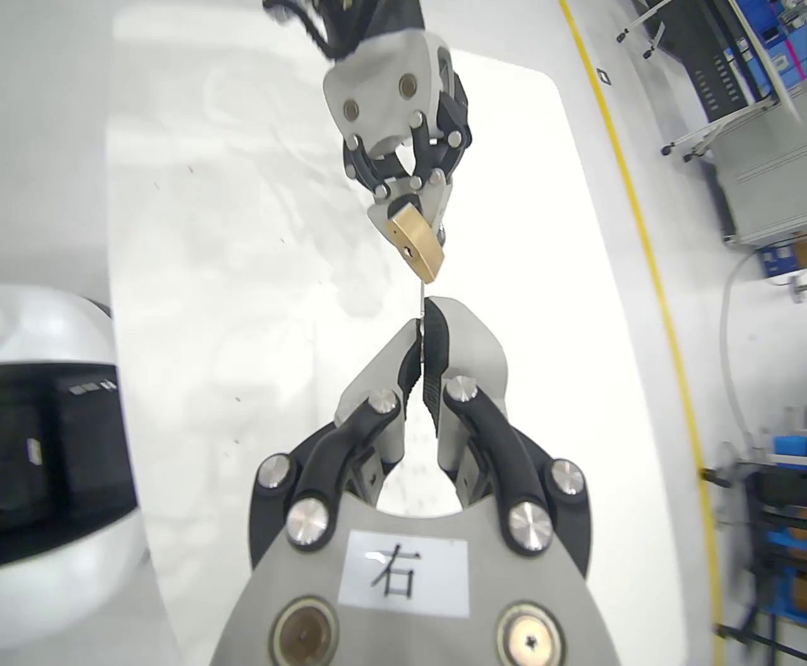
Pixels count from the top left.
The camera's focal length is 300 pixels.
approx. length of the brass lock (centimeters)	4.5
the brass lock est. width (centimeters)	2.5
